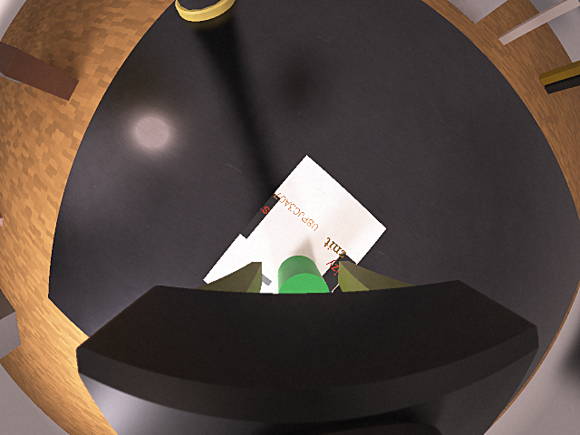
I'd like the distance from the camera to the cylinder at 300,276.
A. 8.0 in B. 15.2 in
A.
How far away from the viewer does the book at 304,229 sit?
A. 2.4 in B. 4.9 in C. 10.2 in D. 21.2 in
C.
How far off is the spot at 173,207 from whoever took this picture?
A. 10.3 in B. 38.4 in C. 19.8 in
A.
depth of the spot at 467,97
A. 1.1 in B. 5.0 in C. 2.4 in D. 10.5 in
D.
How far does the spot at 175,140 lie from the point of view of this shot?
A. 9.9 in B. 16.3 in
A.
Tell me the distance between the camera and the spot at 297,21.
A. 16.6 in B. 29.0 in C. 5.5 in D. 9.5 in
D.
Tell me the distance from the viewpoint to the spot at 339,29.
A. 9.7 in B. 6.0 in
A.
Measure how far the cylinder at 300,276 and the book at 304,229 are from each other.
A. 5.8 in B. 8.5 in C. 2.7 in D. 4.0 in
C.
